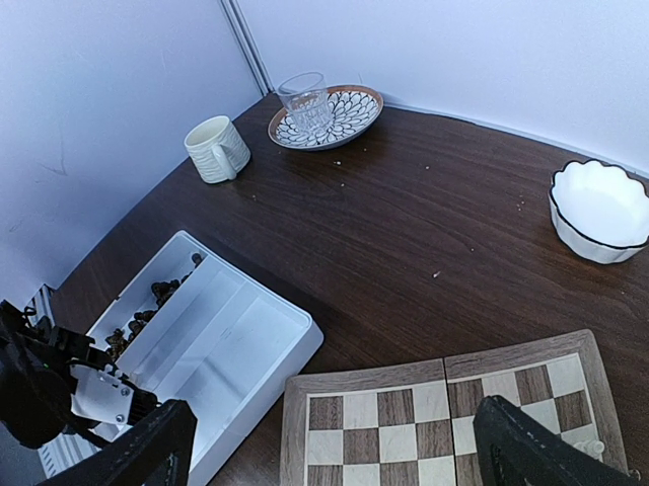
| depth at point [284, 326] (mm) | 361 |
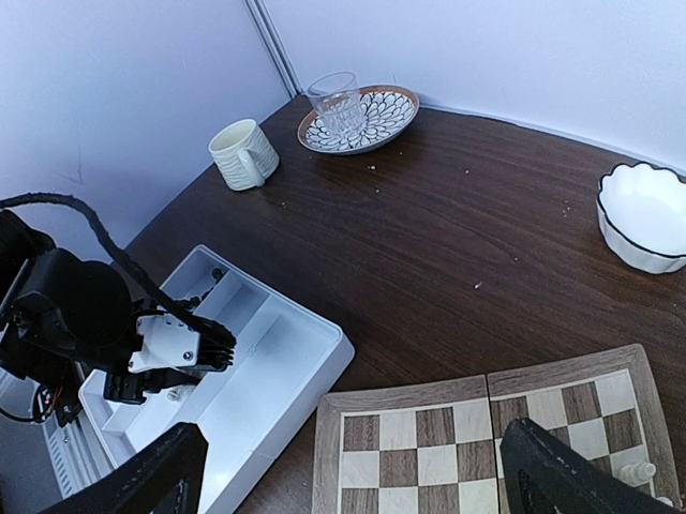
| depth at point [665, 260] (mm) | 249 |
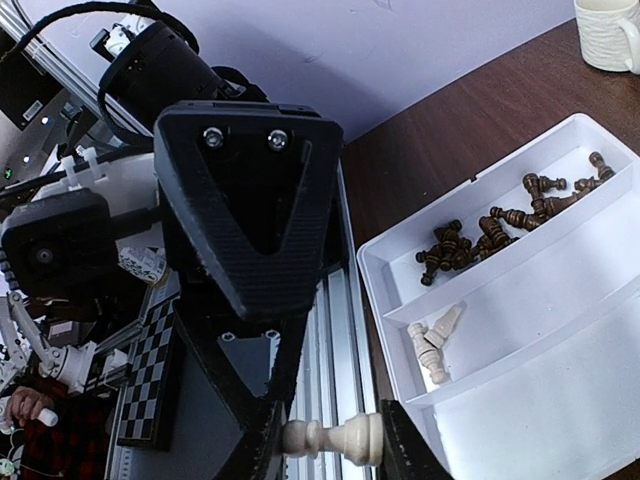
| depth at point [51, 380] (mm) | 627 |
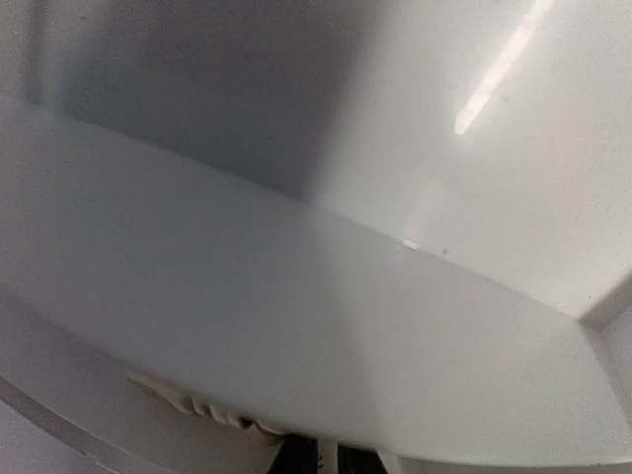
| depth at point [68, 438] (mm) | 112 |
